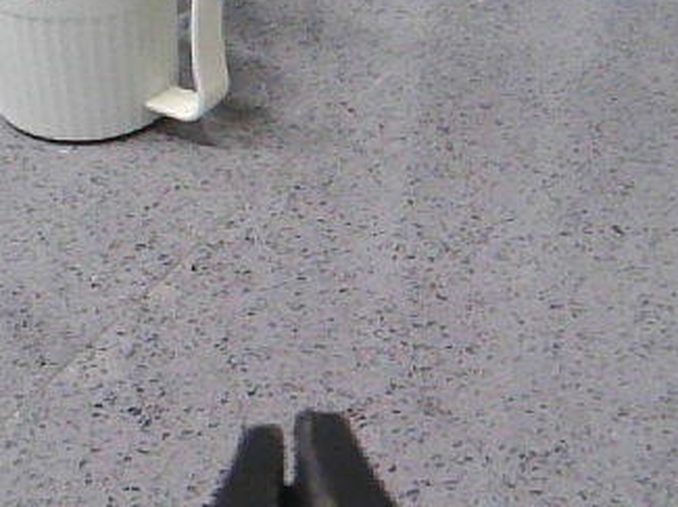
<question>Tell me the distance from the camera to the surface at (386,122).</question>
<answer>around 0.414 meters</answer>
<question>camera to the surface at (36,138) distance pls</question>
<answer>around 0.393 meters</answer>
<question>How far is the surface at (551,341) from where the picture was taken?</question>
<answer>around 0.316 meters</answer>
